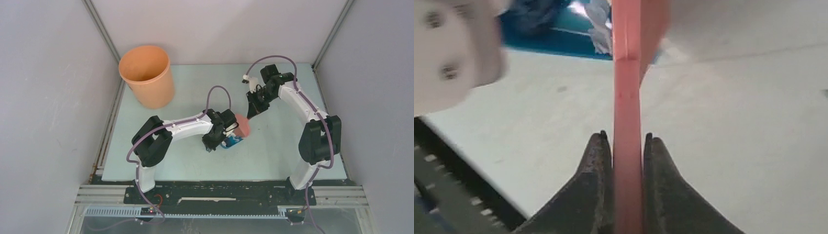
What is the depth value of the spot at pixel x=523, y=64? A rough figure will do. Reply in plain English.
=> 33 centimeters.
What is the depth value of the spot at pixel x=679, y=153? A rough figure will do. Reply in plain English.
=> 31 centimeters.
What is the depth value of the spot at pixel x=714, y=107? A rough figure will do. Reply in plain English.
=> 28 centimeters.
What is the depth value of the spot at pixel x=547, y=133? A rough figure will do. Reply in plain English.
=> 35 centimeters.
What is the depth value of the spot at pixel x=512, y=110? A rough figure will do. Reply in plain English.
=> 35 centimeters.
